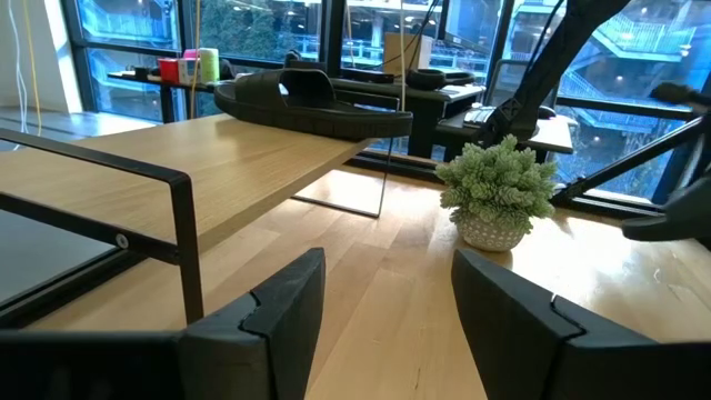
Query: What's the z-distance of the point at (269, 39) from the camera?
Result: 3.18 metres.
Query: What's the z-distance of the point at (52, 26) from the camera?
Result: 3.55 metres.
Query: What's the z-distance of the point at (269, 205) from the camera?
Result: 0.23 metres.
Query: What's the z-distance of the point at (282, 37) from the camera?
Result: 3.15 metres.
Query: What's the z-distance of the point at (323, 203) from the camera?
Result: 0.59 metres.
Query: What's the z-distance of the point at (56, 56) from the camera?
Result: 3.65 metres.
